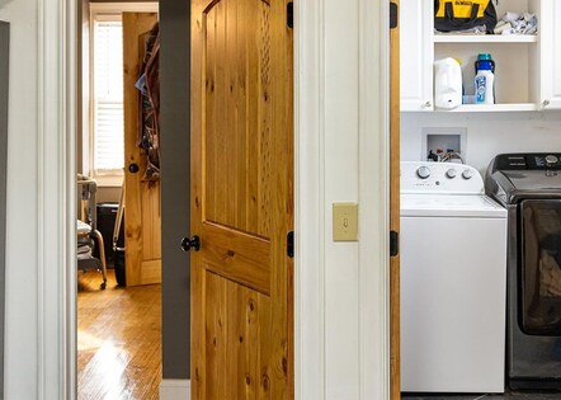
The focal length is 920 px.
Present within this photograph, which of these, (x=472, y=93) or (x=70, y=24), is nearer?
(x=70, y=24)

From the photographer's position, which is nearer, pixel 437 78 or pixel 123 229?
pixel 437 78

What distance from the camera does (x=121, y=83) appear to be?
8.04 metres

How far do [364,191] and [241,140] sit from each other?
66cm

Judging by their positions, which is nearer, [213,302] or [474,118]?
[213,302]

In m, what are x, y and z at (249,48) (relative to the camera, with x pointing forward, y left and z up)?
(3.28, 0.11, 0.53)

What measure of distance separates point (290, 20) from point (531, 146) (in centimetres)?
255

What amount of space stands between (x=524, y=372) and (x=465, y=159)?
1.22 meters

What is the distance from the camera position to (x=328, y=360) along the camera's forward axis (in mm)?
2894

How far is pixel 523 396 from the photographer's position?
4.56m

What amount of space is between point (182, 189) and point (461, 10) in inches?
69.4

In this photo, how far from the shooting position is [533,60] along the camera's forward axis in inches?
195

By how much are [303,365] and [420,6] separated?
247 cm

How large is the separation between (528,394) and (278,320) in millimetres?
2009

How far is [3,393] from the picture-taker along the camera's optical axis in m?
2.85

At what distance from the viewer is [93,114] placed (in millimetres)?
8006

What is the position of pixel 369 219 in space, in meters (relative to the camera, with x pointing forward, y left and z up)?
(2.87, -0.28, -0.06)

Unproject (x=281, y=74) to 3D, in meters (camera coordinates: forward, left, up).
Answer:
(3.03, 0.00, 0.41)

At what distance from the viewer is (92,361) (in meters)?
5.21

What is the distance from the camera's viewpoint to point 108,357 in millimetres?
5290

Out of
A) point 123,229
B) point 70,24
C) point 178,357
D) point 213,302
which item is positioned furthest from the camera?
point 123,229

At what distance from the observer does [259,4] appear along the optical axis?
10.6 ft

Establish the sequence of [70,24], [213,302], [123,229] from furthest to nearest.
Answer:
[123,229]
[213,302]
[70,24]
